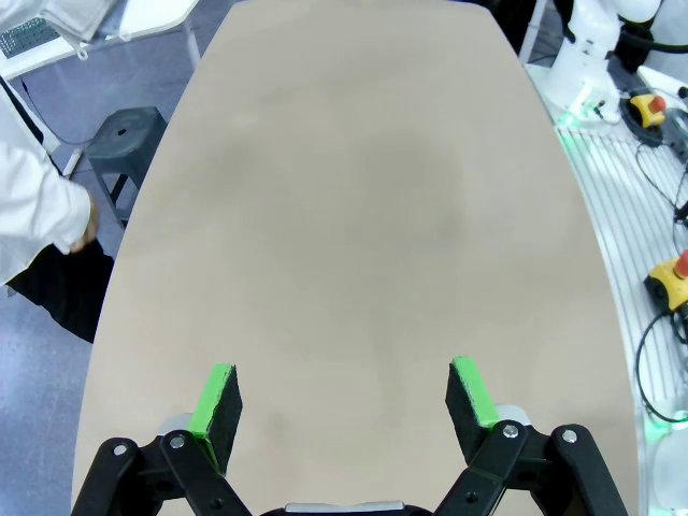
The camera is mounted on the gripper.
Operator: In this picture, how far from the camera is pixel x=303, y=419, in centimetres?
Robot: 33.5 centimetres.
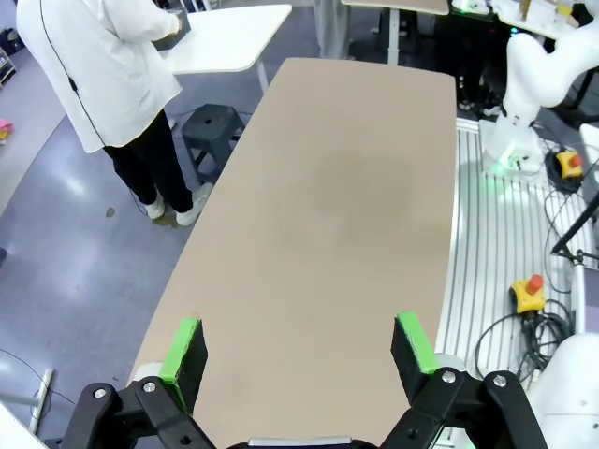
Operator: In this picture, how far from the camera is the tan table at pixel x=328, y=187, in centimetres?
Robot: 81.9 centimetres.
